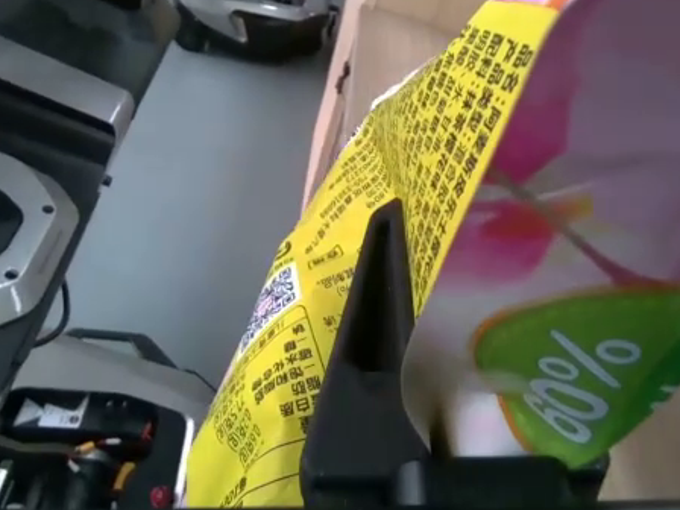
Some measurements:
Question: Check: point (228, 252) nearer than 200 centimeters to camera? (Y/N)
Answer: Y.

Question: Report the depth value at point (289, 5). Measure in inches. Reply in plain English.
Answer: The depth of point (289, 5) is 81.2 inches.

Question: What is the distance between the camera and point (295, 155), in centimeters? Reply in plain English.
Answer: The range from the camera to point (295, 155) is 177.6 centimeters.

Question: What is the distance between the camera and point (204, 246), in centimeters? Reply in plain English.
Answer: In camera coordinates, point (204, 246) has a depth of 140.1 centimeters.

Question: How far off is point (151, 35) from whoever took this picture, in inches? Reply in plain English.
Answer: In camera coordinates, point (151, 35) has a depth of 21.1 inches.

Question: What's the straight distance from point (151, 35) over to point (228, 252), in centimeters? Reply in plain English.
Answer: The estimated distance from point (228, 252) to point (151, 35) is 90.7 centimeters.

